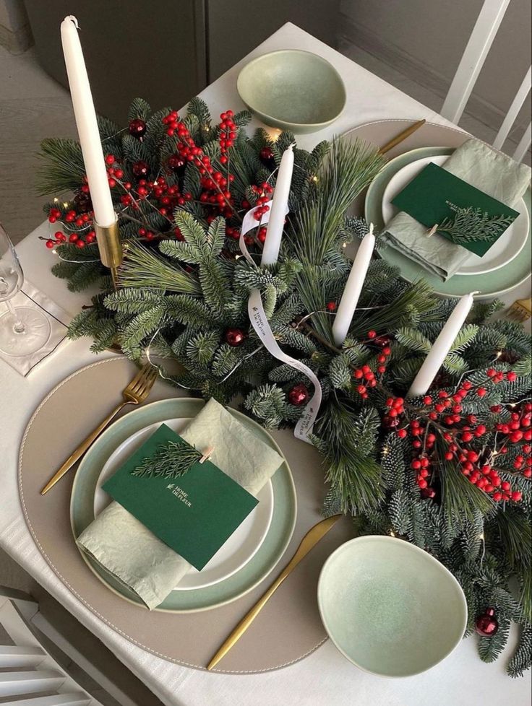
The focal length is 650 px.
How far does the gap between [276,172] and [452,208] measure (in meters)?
0.28

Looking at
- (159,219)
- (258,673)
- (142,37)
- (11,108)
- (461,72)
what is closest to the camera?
(258,673)

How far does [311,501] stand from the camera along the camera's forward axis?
81 cm

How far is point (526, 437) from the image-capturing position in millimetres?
760

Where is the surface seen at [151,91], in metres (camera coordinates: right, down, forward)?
(-0.30, -0.69, 1.72)

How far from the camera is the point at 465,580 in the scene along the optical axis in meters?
0.77

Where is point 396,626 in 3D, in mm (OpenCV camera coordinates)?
(148, 312, 740)

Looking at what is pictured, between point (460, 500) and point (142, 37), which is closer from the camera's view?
point (460, 500)

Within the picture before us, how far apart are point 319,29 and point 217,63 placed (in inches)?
20.1

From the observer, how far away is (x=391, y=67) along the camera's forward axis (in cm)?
213

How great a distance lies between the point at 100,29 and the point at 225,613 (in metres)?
1.50

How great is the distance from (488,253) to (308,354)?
0.35 meters

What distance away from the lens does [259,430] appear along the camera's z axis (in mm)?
833

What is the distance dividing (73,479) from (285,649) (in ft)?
1.02

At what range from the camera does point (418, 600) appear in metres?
0.75

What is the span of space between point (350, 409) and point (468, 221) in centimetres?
35

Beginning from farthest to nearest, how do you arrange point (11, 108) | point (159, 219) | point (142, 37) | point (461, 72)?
point (11, 108)
point (142, 37)
point (461, 72)
point (159, 219)

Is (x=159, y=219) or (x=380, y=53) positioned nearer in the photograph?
(x=159, y=219)

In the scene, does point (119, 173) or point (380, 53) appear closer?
point (119, 173)

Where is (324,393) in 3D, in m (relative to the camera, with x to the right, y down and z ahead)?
(0.07, 0.05, 0.81)

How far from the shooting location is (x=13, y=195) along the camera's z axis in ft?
6.23

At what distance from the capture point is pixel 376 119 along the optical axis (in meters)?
1.10

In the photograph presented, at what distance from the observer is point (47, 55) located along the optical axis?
1961mm
